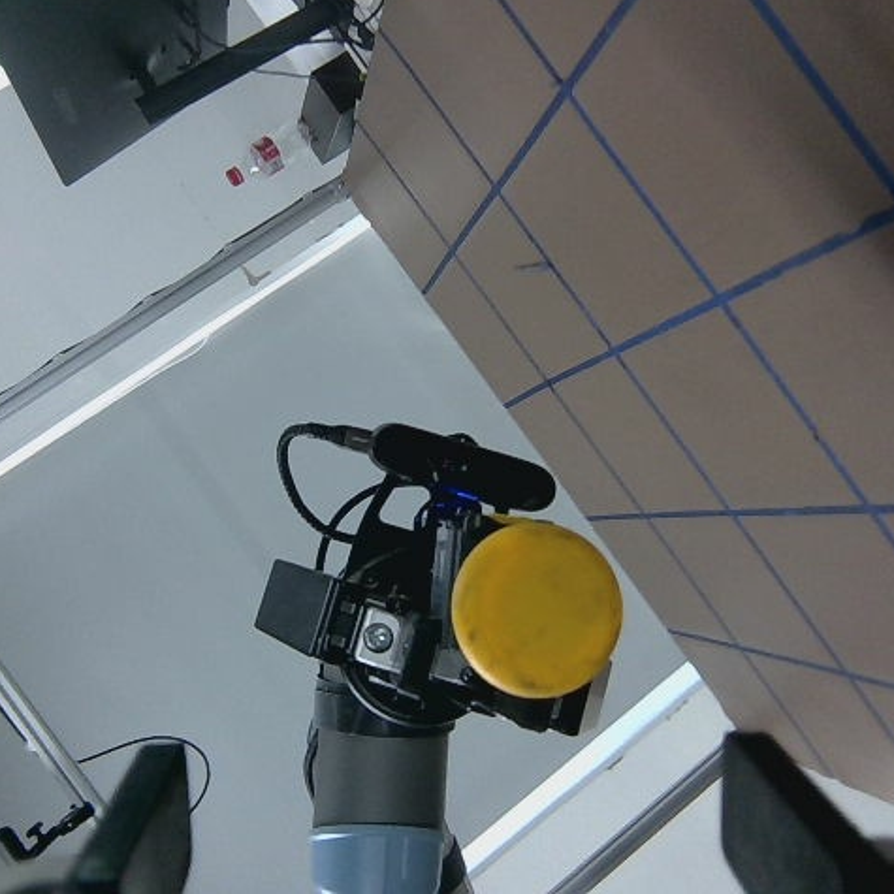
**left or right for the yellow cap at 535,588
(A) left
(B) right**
(B) right

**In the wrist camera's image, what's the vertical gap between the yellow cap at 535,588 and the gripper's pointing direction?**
Up 0.020 metres.

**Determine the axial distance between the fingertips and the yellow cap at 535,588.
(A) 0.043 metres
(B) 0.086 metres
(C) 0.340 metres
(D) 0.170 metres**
(A) 0.043 metres

